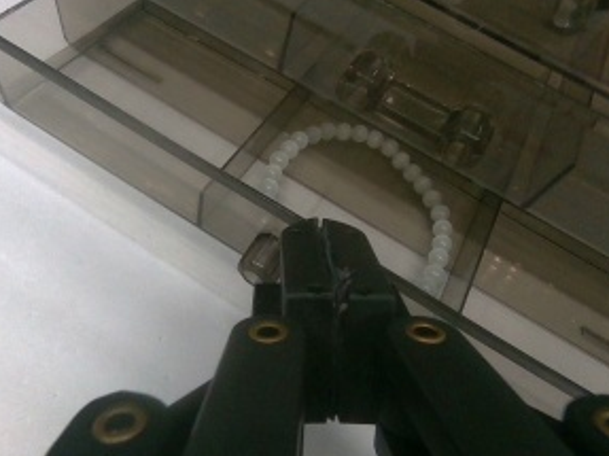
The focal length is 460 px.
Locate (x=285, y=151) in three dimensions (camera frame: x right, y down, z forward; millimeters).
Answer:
(-7, -25, 154)

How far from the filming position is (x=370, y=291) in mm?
77

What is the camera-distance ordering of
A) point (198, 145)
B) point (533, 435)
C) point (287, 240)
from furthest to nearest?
point (198, 145) → point (287, 240) → point (533, 435)

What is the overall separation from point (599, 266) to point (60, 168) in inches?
7.03

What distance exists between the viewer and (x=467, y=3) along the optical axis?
8.8 centimetres

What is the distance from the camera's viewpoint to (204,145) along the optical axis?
0.500 ft

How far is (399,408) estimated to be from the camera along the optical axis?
69 mm

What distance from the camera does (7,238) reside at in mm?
121

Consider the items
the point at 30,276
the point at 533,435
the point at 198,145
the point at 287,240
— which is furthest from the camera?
the point at 198,145

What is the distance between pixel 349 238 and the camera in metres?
0.09

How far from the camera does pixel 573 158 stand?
0.10 metres

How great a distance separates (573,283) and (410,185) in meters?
0.06

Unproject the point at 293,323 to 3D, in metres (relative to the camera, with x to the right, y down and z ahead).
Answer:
(-0.002, 0.015, 0.074)

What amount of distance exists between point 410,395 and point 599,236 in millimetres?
78

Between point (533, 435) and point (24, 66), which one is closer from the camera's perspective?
point (533, 435)

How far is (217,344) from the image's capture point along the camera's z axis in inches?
4.78

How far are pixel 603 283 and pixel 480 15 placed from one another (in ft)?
0.37

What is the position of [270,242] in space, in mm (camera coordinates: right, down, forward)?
(-8, 3, 105)

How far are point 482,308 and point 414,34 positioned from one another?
85 millimetres

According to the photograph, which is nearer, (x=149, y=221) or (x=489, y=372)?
(x=489, y=372)

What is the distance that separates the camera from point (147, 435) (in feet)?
0.18

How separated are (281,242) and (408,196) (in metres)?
0.08

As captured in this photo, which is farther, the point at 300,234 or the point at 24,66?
the point at 24,66
